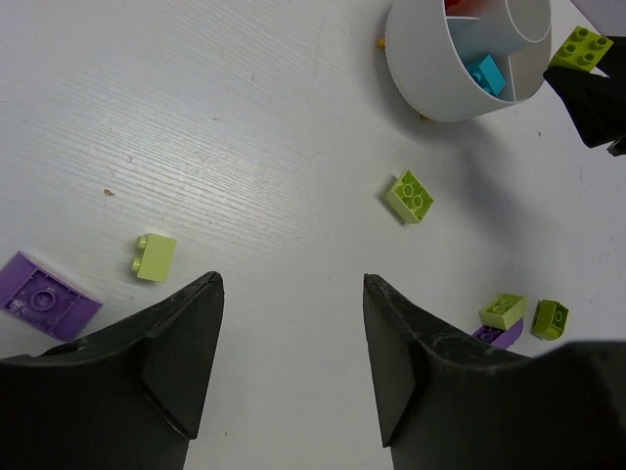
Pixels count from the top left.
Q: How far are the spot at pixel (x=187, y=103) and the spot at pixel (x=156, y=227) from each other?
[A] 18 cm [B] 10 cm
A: [B]
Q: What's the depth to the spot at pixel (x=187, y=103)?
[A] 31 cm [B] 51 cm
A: [A]
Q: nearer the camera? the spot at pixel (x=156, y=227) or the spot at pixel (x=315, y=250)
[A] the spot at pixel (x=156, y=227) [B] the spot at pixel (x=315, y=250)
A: [A]
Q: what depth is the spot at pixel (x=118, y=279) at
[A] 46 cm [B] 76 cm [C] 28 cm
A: [C]
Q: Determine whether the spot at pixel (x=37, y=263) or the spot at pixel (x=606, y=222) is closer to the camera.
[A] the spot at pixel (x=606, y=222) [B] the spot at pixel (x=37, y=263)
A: [B]
